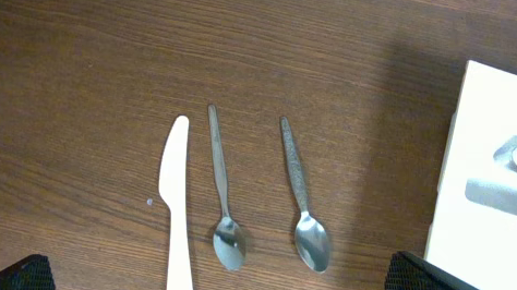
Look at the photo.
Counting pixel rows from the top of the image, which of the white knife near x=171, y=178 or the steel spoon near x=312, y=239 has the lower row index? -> the white knife
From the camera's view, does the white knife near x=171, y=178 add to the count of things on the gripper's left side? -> yes
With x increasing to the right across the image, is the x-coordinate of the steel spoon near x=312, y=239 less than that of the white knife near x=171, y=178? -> no
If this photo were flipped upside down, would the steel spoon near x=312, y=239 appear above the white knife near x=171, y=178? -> yes
